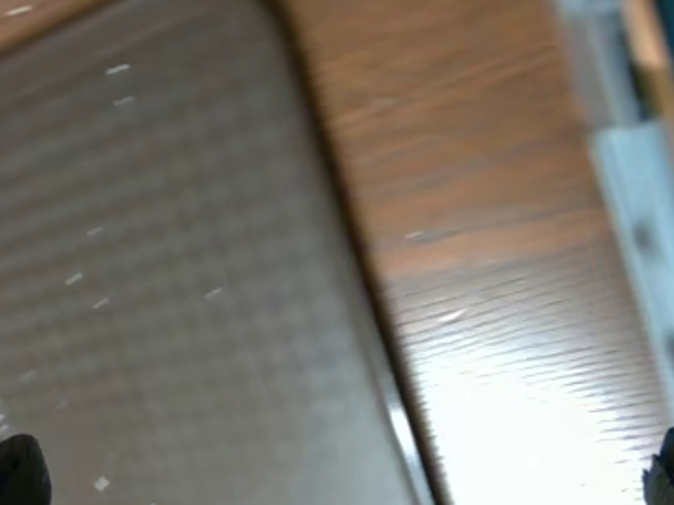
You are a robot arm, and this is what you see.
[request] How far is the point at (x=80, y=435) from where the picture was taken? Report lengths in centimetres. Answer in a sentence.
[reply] The distance from the camera to the point at (x=80, y=435) is 38.3 cm.
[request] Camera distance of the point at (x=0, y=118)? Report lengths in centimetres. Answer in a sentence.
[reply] The estimated depth of the point at (x=0, y=118) from the camera is 34.4 cm.
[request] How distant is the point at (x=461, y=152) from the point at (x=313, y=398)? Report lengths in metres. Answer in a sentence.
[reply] From the point at (x=313, y=398) to the point at (x=461, y=152) it is 0.147 m.
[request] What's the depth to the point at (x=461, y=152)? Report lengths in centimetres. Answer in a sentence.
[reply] The range from the camera to the point at (x=461, y=152) is 27.0 cm.
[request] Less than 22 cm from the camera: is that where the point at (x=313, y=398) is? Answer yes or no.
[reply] No.
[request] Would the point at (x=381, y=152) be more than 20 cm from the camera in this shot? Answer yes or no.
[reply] Yes.
